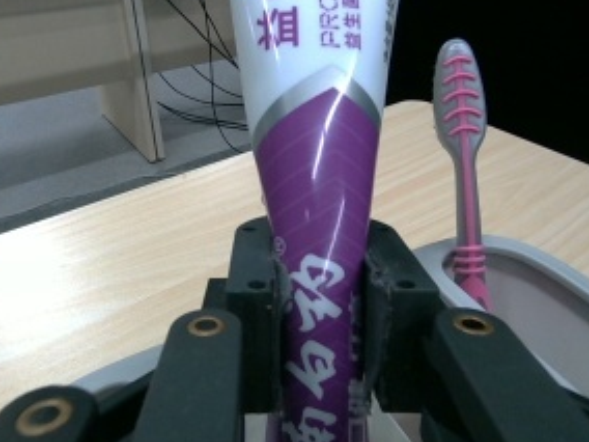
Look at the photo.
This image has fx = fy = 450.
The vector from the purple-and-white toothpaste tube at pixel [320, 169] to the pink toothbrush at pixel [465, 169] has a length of 5.4 centimetres.
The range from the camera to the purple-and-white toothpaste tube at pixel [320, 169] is 8.5 centimetres.
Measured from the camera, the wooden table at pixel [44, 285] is 27.1 centimetres away.
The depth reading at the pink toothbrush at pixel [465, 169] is 12.1 centimetres.
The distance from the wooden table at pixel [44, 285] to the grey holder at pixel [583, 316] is 27.6 centimetres.
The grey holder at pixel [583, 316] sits 12.7 centimetres from the camera.
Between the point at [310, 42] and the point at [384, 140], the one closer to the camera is the point at [310, 42].
